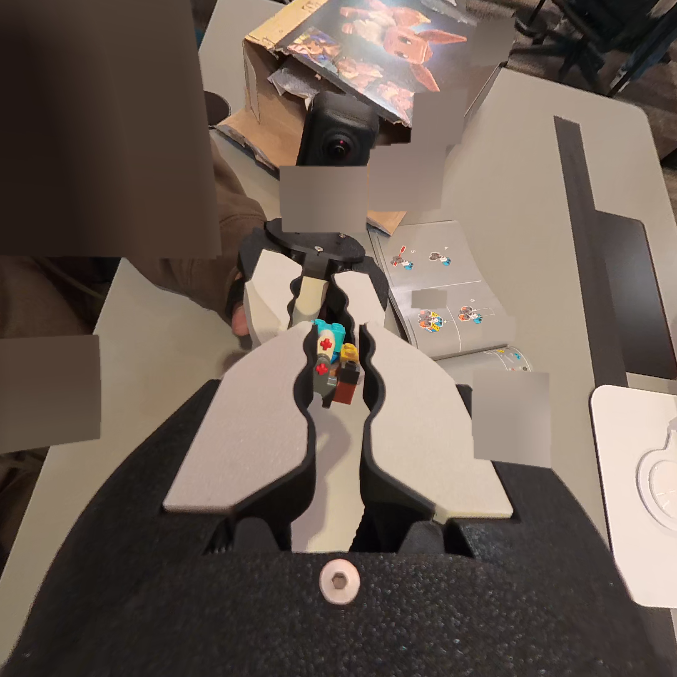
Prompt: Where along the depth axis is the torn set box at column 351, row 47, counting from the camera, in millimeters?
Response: 420 millimeters.

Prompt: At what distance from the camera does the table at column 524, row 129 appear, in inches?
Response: 21.6 inches.

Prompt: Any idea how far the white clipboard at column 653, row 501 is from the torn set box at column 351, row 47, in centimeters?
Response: 63.1 centimeters.

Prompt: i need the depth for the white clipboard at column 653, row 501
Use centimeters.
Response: 36.2 centimeters.

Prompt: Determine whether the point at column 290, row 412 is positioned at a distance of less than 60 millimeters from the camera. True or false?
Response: False.

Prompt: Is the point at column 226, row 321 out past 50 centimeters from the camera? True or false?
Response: False.

